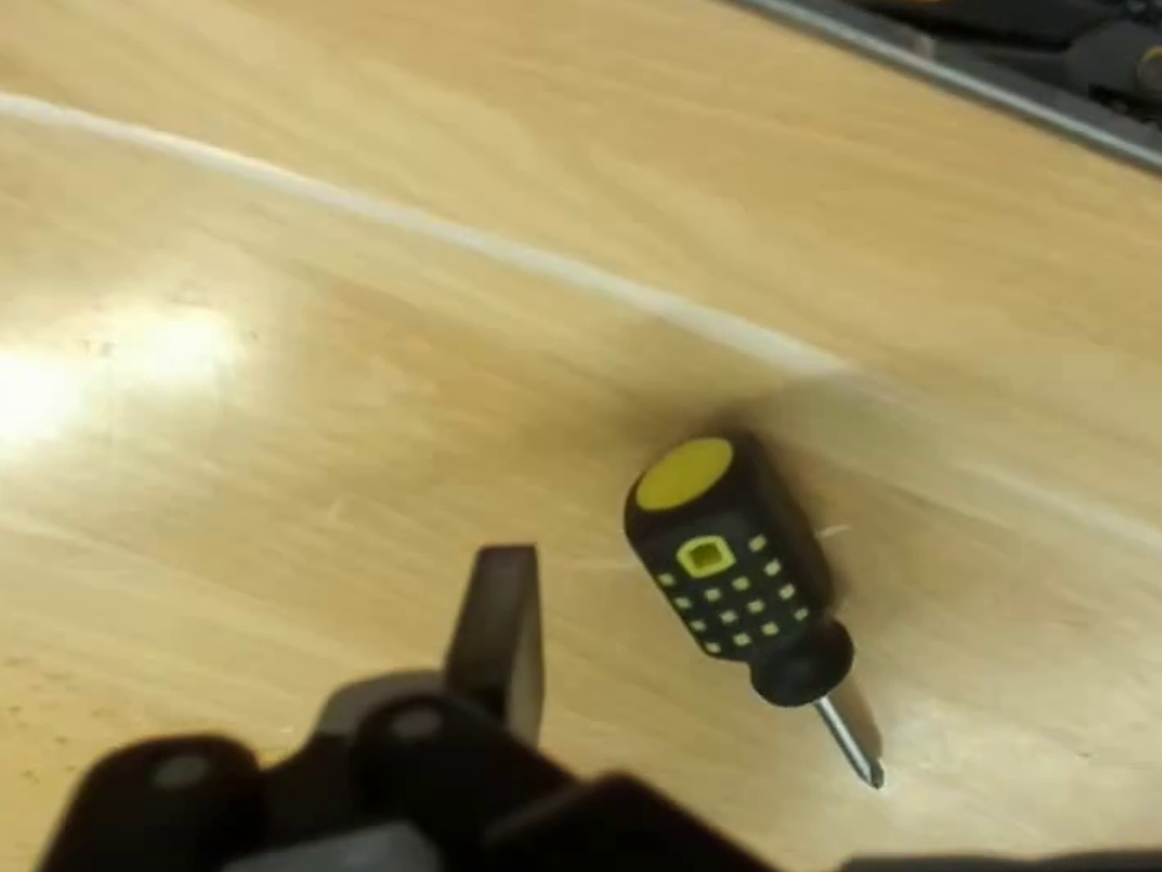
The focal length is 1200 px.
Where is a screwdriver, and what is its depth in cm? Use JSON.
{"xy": [713, 520], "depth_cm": 22.4}
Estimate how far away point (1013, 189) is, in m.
0.218
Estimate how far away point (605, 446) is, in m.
0.252
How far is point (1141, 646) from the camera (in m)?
0.265
